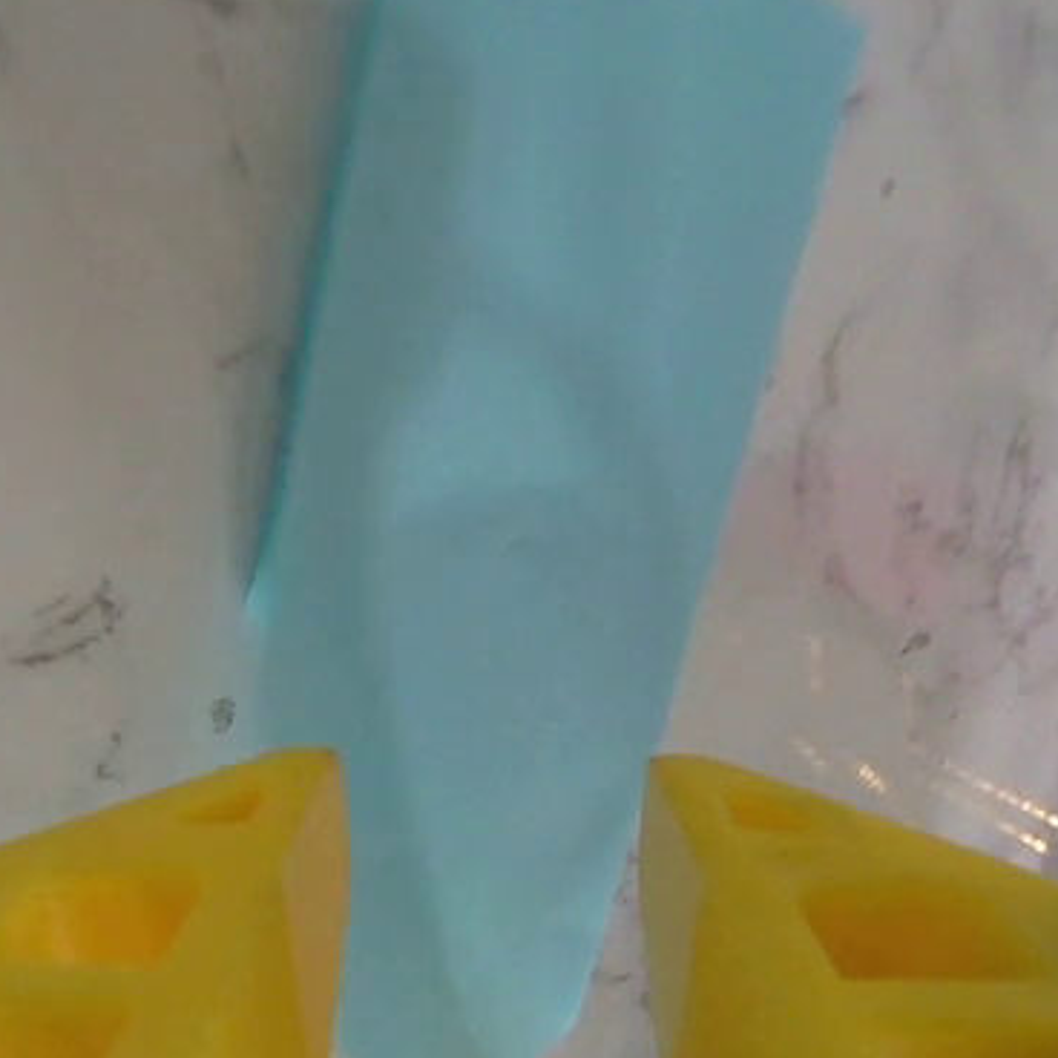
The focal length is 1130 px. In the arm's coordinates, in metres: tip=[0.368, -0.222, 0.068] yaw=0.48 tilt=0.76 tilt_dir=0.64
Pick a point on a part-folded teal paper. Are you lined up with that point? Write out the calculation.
Part-folded teal paper: at (599, 93)
Where the gripper would land if it went straight down: (167, 567)
Error right in the picture ≈ 0.071 m
Error up in the picture ≈ 0.050 m
Picture right, in the arm's axes = (cos(yaw), sin(yaw)) = (cos(0.48), sin(0.48)) = (0.887, 0.462)
Picture up, in the arm's axes = (-sin(yaw), cos(yaw)) = (-0.462, 0.887)
Move = error right · picture right + error up · picture up = 0.071 · (0.887, 0.462) + 0.050 · (-0.462, 0.887) = (0.040, 0.077) m
New position = tip + move = (0.368, -0.222) + (0.040, 0.077) = (0.408, -0.145) m
Distance to move = √(0.040² + 0.077²) = 0.087 m
Lined up (within 0.02 m)? 0.087 ≥ 0.02, so no
